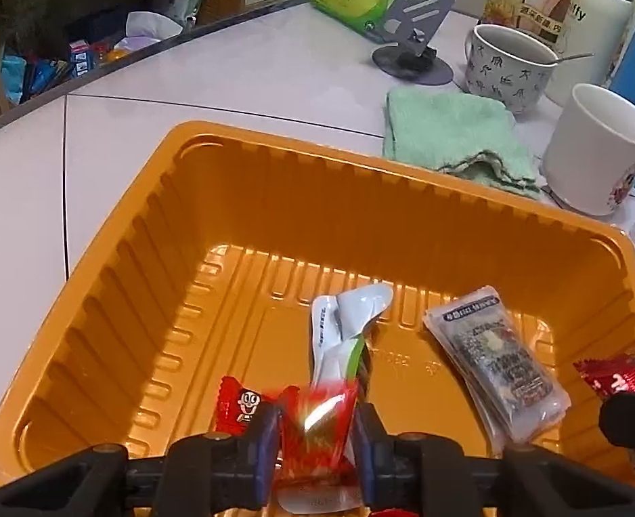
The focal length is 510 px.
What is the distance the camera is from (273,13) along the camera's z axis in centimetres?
56.8

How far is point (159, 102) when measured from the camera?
0.407 metres

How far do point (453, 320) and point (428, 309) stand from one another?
30mm

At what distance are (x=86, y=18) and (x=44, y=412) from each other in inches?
44.40

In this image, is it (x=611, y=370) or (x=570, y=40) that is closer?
(x=611, y=370)

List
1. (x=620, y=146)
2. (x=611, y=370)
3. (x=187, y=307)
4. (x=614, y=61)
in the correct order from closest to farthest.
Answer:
(x=611, y=370), (x=187, y=307), (x=620, y=146), (x=614, y=61)

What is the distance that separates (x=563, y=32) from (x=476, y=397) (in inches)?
17.29

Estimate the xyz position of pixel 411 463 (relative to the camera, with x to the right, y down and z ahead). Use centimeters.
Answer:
(2.0, 4.4, 10.2)

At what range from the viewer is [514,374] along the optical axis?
23.8cm

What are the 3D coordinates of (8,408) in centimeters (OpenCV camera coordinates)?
(-10.9, 5.1, 14.9)

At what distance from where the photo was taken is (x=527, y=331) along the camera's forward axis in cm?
28.8

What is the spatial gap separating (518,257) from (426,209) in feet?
0.205

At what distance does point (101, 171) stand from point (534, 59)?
1.374 feet

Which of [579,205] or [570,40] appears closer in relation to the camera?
[579,205]

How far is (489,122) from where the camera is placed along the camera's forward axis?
403mm

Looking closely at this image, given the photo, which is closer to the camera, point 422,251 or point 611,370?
point 611,370

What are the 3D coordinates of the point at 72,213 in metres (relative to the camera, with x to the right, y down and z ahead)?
(-0.163, -0.032, 0.308)

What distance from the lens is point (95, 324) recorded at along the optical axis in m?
0.193

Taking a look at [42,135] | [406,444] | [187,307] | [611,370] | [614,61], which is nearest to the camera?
[406,444]

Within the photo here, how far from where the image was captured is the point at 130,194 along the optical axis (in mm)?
229

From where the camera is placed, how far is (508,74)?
0.423m

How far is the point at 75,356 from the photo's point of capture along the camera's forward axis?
18.0cm

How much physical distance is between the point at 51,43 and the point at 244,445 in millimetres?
1189
